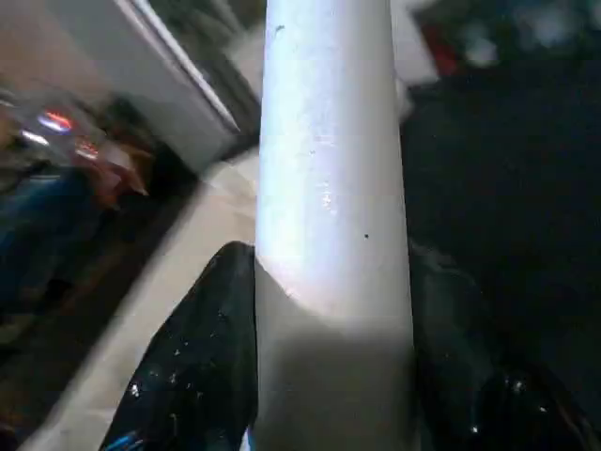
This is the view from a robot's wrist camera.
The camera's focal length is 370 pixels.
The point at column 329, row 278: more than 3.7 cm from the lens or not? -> Yes
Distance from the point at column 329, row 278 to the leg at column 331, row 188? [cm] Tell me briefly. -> approx 2.1 cm
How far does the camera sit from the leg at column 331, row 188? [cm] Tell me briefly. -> The camera is 8.5 cm from the leg at column 331, row 188.
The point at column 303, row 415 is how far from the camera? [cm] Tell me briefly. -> 7.7 cm or so.
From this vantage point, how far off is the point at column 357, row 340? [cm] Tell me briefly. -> Estimated at 7.7 cm.
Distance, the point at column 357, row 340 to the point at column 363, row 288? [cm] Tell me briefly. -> Roughly 1.1 cm.
